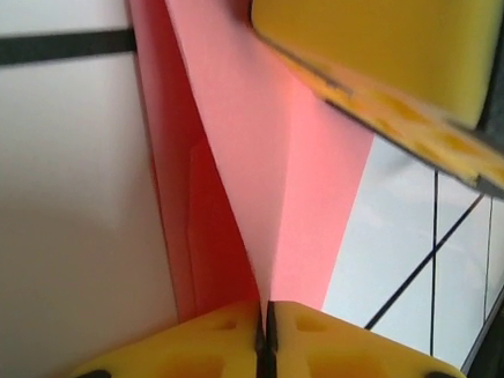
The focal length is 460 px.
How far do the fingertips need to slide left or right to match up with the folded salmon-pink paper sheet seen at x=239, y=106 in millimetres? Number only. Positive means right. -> -5
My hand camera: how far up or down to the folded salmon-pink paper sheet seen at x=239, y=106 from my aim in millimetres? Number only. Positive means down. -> -41
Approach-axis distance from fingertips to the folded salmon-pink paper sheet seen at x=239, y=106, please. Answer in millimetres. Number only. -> 15
